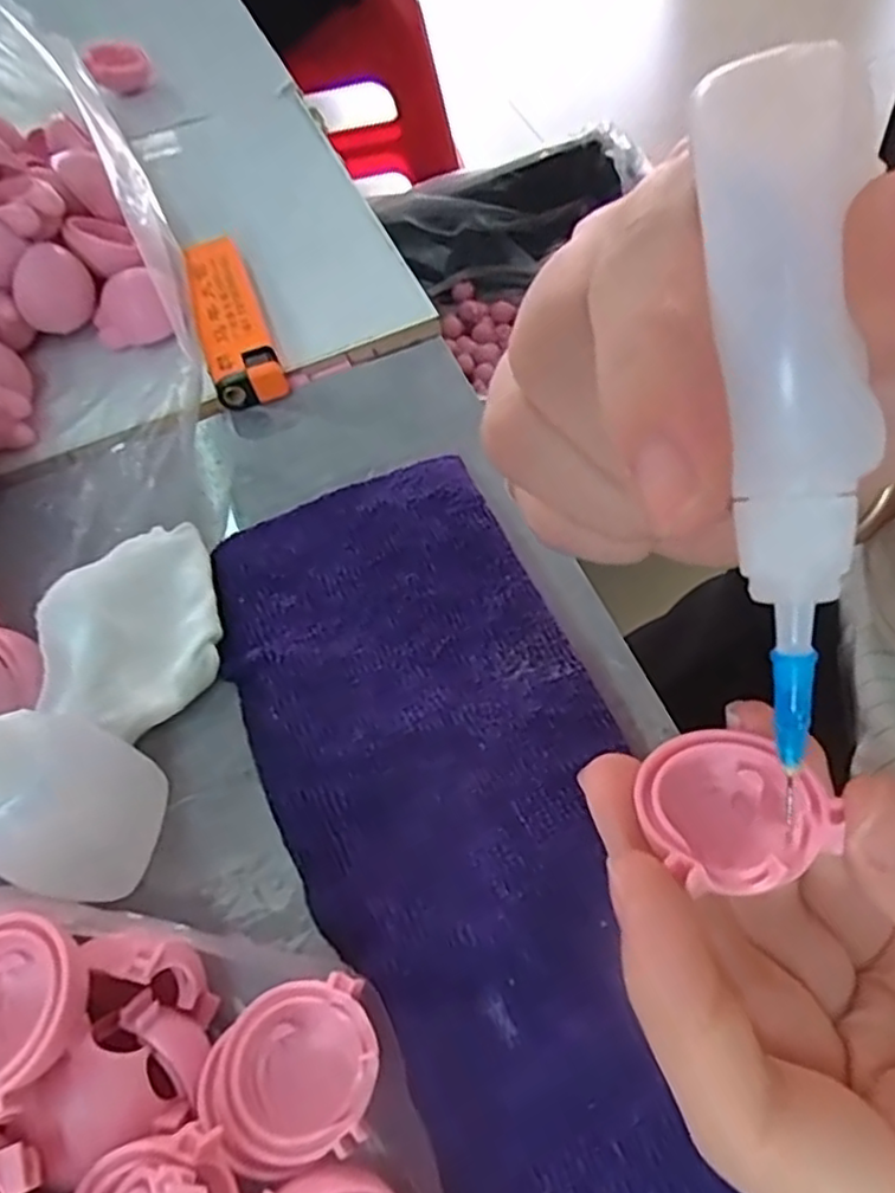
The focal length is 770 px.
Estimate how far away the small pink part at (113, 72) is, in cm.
38.2
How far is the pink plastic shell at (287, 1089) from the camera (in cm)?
15.0
